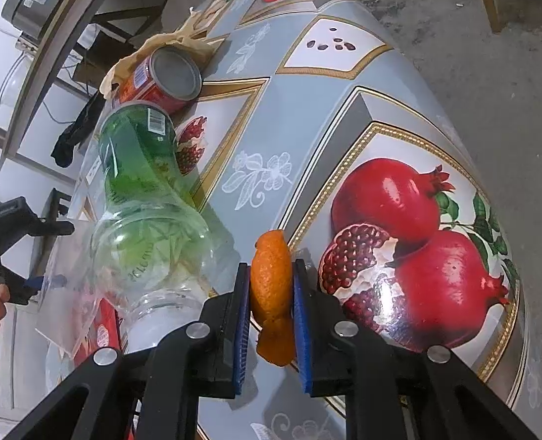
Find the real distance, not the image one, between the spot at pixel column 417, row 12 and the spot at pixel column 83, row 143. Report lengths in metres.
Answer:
My estimate is 1.341 metres.
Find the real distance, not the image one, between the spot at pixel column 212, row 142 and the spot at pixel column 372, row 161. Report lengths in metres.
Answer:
My estimate is 0.139 metres.
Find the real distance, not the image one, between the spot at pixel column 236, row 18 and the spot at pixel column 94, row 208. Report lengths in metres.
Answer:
My estimate is 0.322 metres.
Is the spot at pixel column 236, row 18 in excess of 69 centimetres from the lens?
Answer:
no
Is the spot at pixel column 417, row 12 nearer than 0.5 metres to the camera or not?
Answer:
no
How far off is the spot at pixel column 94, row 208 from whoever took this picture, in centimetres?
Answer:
About 38.8 centimetres.
